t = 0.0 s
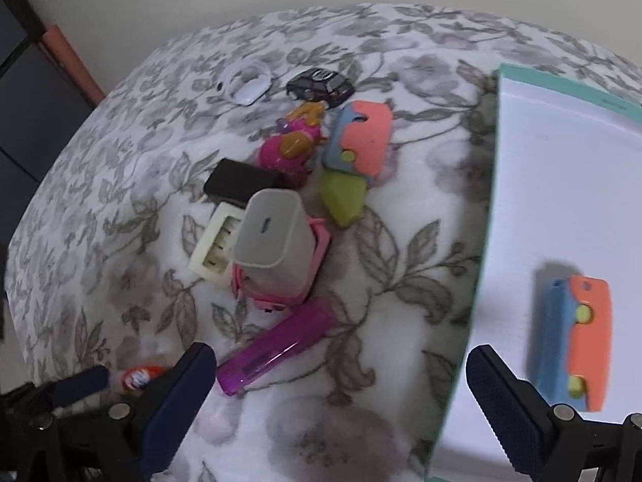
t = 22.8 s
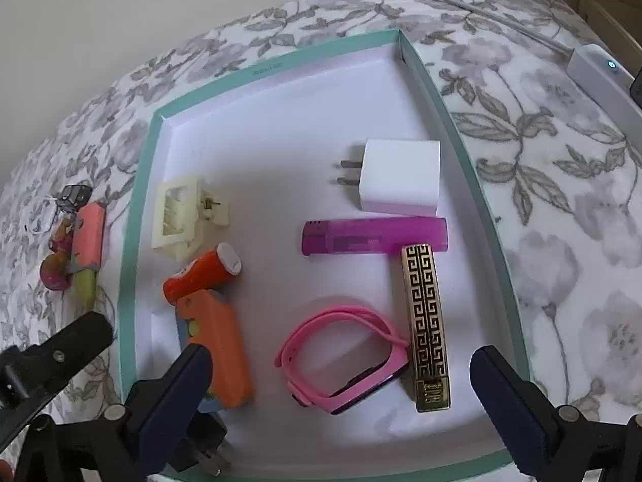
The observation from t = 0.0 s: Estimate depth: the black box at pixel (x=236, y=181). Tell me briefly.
188 mm, roughly.

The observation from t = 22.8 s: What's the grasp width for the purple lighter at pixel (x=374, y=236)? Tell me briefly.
My estimate is 19 mm.

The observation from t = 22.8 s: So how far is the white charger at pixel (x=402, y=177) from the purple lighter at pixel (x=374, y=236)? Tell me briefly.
About 35 mm, straight-line.

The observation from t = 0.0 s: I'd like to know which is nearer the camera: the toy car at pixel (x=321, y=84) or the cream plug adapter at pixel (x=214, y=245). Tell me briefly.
Should be the cream plug adapter.

